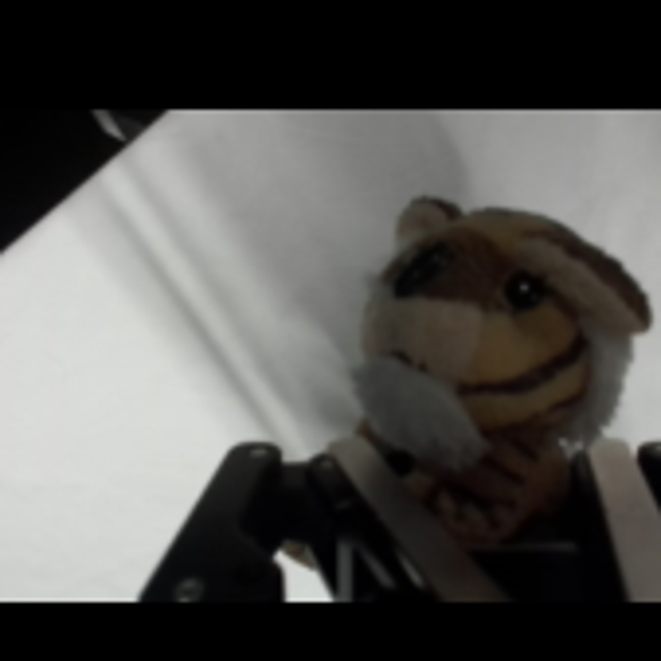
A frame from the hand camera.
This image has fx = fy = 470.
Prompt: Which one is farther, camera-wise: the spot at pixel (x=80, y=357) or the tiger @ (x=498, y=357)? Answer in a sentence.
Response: The spot at pixel (x=80, y=357) is further.

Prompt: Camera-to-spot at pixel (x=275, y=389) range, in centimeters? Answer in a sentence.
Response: Its depth is about 22.0 centimeters.

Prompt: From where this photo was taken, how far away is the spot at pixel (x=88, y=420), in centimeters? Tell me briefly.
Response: 24.2 centimeters or so.

